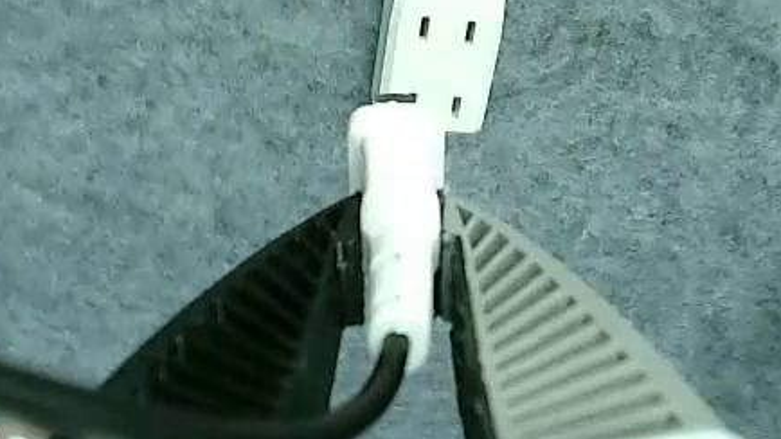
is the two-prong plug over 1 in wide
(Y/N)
N
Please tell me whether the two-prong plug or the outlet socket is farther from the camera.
outlet socket
